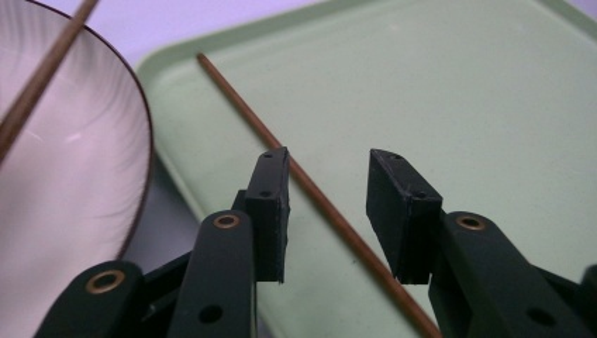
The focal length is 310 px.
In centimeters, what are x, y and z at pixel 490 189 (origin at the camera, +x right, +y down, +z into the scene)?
(10.7, 1.1, 17.0)

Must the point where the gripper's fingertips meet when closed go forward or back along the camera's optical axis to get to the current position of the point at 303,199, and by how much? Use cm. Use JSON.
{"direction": "forward", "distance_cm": 3.1}

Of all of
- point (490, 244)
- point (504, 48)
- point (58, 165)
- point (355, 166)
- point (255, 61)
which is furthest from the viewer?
point (504, 48)

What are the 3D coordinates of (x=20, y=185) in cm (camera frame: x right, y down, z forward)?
(-11.0, 0.6, 12.0)

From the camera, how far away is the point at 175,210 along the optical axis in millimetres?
133

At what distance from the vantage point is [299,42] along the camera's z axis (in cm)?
19.5

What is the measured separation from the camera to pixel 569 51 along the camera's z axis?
0.26m

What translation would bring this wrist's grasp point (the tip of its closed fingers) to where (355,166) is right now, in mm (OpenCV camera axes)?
(20, -9, 46)

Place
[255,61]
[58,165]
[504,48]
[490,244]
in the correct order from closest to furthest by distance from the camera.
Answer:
1. [490,244]
2. [58,165]
3. [255,61]
4. [504,48]

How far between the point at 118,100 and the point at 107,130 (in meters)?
0.01

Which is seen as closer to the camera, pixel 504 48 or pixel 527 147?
pixel 527 147

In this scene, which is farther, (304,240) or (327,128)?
(327,128)

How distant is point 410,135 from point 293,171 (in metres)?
0.07

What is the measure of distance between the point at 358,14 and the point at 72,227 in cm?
21.6

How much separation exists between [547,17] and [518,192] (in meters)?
0.22

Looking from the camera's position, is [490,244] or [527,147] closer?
[490,244]

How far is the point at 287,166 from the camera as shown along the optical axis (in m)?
0.09

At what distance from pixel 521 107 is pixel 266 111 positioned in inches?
6.99

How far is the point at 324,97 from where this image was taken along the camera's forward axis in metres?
0.18

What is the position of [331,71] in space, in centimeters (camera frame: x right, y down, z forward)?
(2.0, -6.1, 18.9)

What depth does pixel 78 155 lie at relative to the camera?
127mm

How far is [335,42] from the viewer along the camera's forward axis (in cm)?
20.3

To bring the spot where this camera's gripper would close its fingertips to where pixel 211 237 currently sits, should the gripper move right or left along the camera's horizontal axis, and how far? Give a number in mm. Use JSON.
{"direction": "left", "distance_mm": 28}

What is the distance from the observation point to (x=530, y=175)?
181 millimetres

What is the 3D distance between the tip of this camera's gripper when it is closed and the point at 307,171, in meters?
0.04

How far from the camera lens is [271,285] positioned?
0.12 meters

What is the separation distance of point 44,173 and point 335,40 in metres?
0.17
